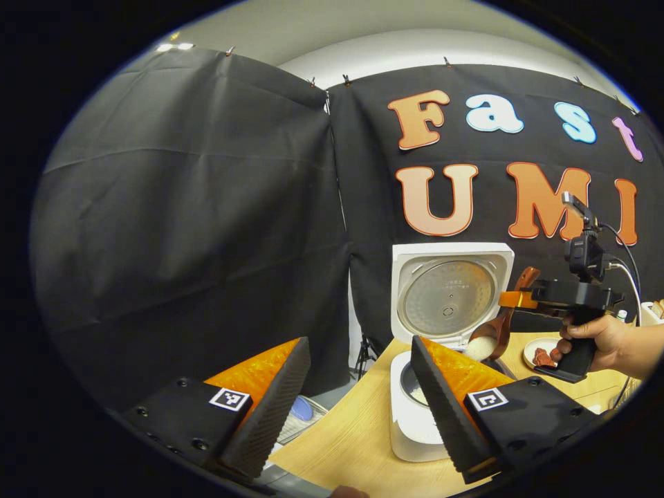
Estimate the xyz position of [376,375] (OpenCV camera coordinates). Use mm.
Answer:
(112, 400, 511)

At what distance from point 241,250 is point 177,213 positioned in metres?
0.241

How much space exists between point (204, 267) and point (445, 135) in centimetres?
102.7

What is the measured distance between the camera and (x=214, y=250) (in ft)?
1.890

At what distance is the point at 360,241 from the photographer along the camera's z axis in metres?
1.090

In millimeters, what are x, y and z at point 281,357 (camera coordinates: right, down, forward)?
(-32, 74, 118)

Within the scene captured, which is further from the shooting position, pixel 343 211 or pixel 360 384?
pixel 343 211

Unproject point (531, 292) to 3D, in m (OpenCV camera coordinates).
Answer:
(0.251, 0.063, 0.191)

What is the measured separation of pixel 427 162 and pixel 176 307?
1.056 meters

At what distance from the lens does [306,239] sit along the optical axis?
88.8 cm

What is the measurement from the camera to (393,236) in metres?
0.996

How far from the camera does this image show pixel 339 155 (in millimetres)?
1055

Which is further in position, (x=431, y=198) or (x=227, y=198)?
(x=431, y=198)

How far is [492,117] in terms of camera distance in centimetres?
56.0

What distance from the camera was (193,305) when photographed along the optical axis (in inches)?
20.20

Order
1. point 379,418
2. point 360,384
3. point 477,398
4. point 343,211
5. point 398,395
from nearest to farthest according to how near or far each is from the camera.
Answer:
point 477,398 → point 398,395 → point 379,418 → point 360,384 → point 343,211

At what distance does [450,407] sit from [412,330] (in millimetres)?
407

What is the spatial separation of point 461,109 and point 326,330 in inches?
51.14

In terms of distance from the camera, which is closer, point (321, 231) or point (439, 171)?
point (439, 171)

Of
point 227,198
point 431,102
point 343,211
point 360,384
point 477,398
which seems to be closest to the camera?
point 477,398

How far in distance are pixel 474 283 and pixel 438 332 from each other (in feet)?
0.498

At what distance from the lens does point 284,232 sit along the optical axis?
79.6 centimetres

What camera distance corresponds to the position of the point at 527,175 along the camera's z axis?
0.526 metres
